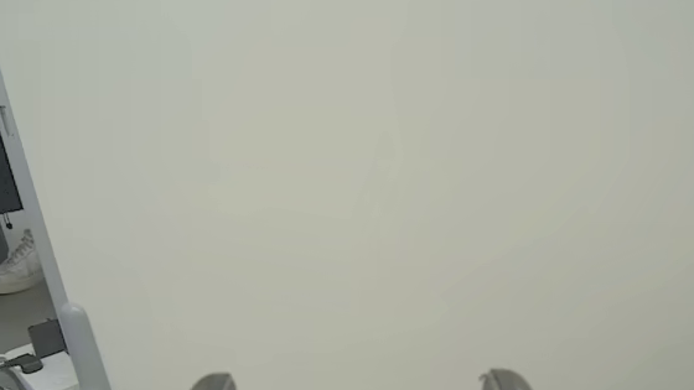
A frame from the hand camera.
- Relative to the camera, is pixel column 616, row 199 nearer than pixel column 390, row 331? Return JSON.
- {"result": true}
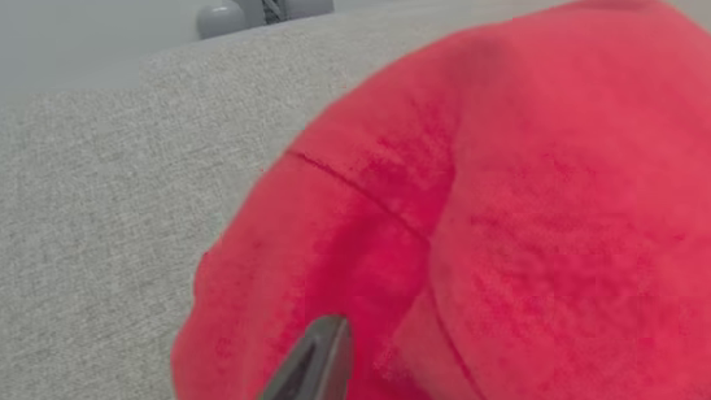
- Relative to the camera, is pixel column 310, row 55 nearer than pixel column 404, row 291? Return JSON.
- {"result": false}
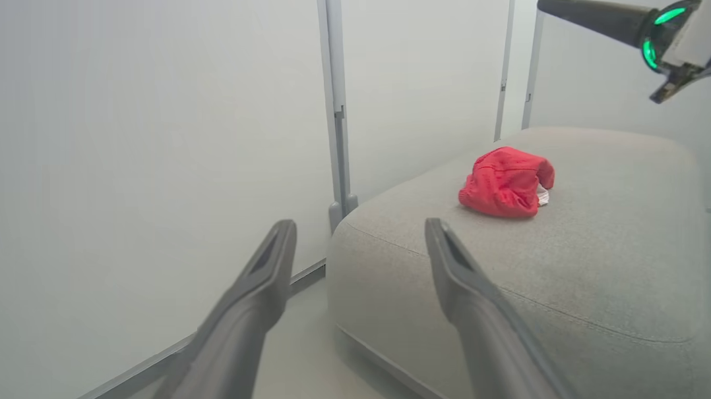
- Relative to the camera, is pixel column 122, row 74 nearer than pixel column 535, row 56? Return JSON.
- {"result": true}
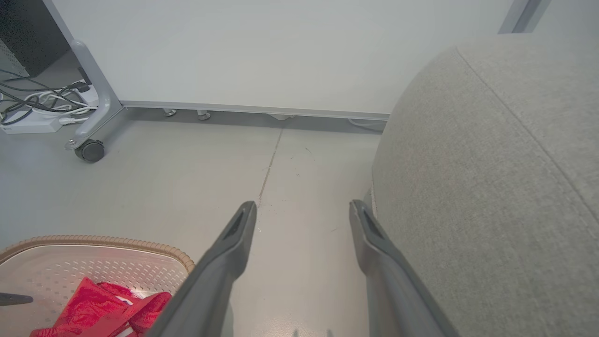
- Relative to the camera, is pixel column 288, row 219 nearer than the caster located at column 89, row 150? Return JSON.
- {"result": true}
